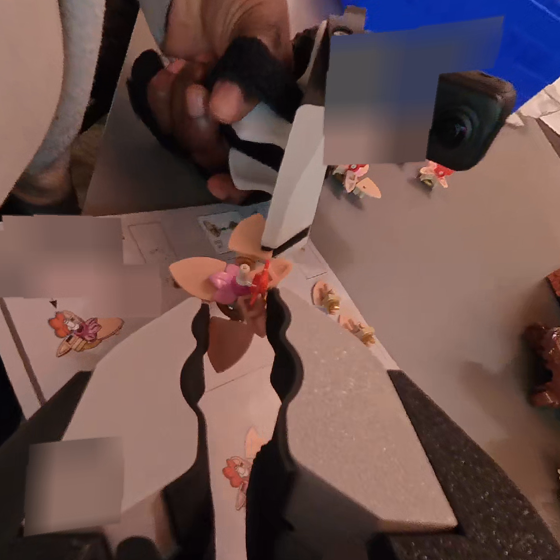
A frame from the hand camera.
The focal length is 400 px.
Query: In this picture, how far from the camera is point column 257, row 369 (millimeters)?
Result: 184
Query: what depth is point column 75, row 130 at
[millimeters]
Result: 192
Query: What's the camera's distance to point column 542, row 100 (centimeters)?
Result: 70.2
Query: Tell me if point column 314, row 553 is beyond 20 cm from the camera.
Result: Nope.
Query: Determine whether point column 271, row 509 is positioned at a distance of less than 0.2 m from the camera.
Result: Yep.
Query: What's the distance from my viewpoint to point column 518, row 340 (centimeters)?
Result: 30.7
